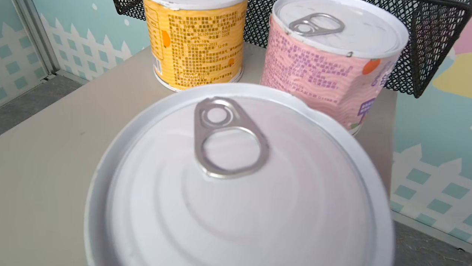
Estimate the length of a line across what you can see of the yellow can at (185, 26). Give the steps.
Real size ≈ 6.5 cm
Edge pixels: (149, 33), (245, 17)
Size in pixels = √((245 − 149)² + (33 − 17)²) = 97 px
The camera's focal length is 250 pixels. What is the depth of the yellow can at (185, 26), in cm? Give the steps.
Distance from the camera = focal length × real size ÷ size in pixels = 250 × 6.5 ÷ 97 = 16.8 cm
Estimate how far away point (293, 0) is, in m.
0.161
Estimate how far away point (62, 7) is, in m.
0.666
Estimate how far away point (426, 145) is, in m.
0.433
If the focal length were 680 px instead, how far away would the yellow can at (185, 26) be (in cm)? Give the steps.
Distance from the camera = focal length × real size ÷ size in pixels = 680 × 6.5 ÷ 97 = 45.6 cm
